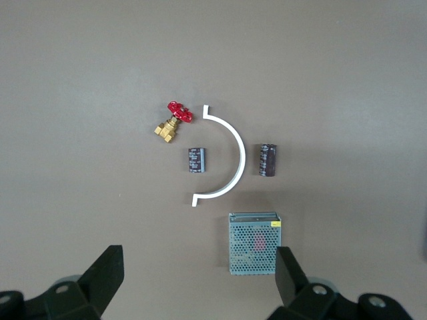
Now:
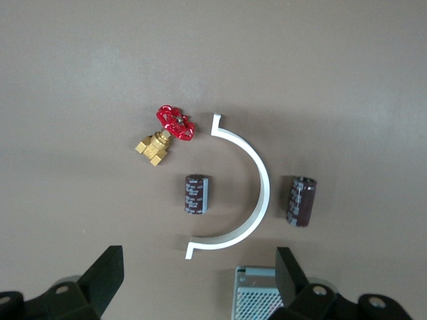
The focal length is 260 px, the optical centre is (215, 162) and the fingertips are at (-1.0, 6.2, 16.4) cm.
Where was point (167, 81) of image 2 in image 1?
[172, 87]
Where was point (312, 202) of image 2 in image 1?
[275, 158]
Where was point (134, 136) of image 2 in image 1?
[152, 124]
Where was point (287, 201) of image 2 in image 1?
[259, 161]
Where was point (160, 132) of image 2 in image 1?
[170, 119]
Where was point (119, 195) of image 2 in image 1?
[144, 165]
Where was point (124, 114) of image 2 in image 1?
[145, 111]
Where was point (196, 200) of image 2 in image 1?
[196, 163]
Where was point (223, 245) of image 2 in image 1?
[217, 194]
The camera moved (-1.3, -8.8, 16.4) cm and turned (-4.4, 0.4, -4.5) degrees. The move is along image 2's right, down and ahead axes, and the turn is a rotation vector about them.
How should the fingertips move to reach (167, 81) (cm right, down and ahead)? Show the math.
Same point in image 1: (172, 87)
Lens distortion: small
Without the rotation = (172, 87) rotated by (4.4, -0.4, 4.5) degrees = (176, 61)
Parallax in y = 61 − 81 = -20 px
Pixels from centre = 61 − 162 = -101 px
Depth = (focal length × move down − pixels from centre × move ahead) / parallax = (260 × (-8.8) − (-101) × 16.4) / (-20) = (-2288 − (-1656.4)) / (-20) = -631.6 / (-20) = 31.6 cm
Right of the camera = (x − centre x) × depth / focal length = (167 − 215) × 31.6 / 260 = -5.8 cm
Down from the camera = (y − centre y) × depth / focal length = (81 − 162) × 31.6 / 260 = -9.8 cm
Offset = (right, down, depth) − fingertips = (-5.8, -9.8, 31.6) − (-1.0, 6.2, 16.4) = (-4.8, -16.0, 15.2) cm
Between the fingers? no
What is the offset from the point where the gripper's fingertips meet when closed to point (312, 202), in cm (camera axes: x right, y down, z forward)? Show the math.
Same point in image 1: (275, 158)
Lens distortion: small
Without the rotation = (275, 158) rotated by (4.4, -0.4, 4.5) degrees = (274, 143)
Parallax in y = 143 − 202 = -59 px
Pixels from centre = 143 − 162 = -19 px
Depth = (focal length × move down − pixels from centre × move ahead) / parallax = (260 × (-8.8) − (-19) × 16.4) / (-59) = (-2288 − (-311.6)) / (-59) = -1976.4 / (-59) = 33.5 cm
Right of the camera = (x − centre x) × depth / focal length = (312 − 215) × 33.5 / 260 = 12.5 cm
Down from the camera = (y − centre y) × depth / focal length = (202 − 162) × 33.5 / 260 = 5.2 cm
Offset = (right, down, depth) − fingertips = (12.5, 5.2, 33.5) − (-1.0, 6.2, 16.4) = (13.5, -1.0, 17.1) cm
Between the fingers? no
